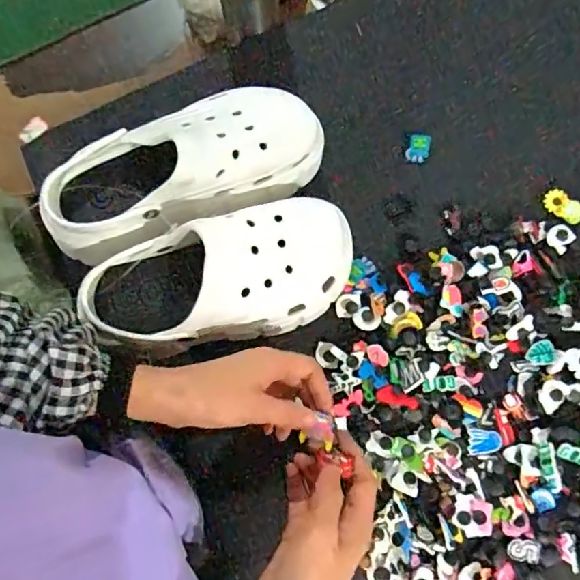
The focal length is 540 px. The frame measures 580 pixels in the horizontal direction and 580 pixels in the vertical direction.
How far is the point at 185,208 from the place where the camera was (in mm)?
480

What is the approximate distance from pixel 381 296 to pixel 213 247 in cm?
17.0

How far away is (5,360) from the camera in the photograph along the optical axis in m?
0.337

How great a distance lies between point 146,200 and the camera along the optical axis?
0.444m

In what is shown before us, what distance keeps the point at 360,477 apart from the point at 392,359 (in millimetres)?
122

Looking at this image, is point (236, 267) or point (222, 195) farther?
point (222, 195)

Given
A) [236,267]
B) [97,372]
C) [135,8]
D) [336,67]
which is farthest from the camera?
[135,8]

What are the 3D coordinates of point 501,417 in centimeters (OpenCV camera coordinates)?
(19.1, 11.5, 48.5)

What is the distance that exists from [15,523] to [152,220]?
0.275 metres

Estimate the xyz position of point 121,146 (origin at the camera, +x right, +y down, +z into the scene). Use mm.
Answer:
(-149, -127, 473)

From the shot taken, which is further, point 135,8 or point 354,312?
point 135,8

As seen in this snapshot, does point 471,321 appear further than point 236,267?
Yes

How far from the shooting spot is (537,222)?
0.522 metres

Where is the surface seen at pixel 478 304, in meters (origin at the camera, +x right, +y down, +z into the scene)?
(0.175, 0.014, 0.498)

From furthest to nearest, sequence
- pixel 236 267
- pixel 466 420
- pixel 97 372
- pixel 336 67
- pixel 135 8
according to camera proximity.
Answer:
1. pixel 135 8
2. pixel 336 67
3. pixel 466 420
4. pixel 236 267
5. pixel 97 372

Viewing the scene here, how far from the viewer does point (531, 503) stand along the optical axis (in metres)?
0.462

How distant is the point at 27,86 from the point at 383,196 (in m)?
0.508

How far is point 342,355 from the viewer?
49.8 cm

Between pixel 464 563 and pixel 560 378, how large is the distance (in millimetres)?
182

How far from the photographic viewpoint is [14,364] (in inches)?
13.31

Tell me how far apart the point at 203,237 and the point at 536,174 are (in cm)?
34.1

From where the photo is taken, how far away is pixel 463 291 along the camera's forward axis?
51.4 centimetres

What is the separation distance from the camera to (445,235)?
0.522 meters
